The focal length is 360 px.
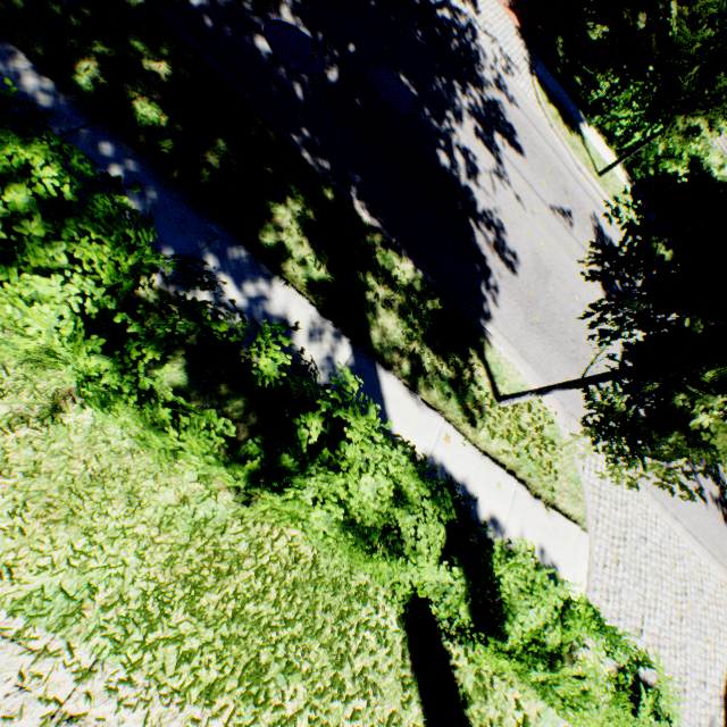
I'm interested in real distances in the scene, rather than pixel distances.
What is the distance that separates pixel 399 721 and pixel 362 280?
5398 mm

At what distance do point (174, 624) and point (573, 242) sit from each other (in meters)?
11.3

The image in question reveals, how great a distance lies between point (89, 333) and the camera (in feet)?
11.8

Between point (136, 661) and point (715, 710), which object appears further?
point (715, 710)

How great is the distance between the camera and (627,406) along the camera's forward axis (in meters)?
4.31

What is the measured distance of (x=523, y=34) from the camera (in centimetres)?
1270

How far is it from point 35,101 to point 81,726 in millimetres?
5868

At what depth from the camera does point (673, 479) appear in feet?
10.6

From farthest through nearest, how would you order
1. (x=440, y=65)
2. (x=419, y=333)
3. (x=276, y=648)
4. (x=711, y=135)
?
(x=711, y=135) → (x=440, y=65) → (x=419, y=333) → (x=276, y=648)

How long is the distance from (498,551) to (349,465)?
6.42 ft

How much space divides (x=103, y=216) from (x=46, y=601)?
301cm

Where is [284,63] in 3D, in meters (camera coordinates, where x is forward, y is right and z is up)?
(6.19, -1.34, 5.12)

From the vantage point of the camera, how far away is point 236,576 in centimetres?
363

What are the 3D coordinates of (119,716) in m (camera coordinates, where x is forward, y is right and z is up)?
(2.93, -1.96, -2.84)

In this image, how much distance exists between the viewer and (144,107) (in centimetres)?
449

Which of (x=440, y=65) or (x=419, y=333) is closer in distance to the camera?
(x=419, y=333)

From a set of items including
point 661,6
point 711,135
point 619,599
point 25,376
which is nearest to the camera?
point 25,376

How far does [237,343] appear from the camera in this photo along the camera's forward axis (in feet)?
13.9

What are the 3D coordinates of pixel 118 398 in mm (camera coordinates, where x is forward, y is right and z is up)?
(3080, -2074, -294)

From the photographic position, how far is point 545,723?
4.93 m

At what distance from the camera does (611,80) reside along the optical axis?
14594 mm

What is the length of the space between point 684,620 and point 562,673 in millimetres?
5735

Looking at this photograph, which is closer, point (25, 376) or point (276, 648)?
point (25, 376)
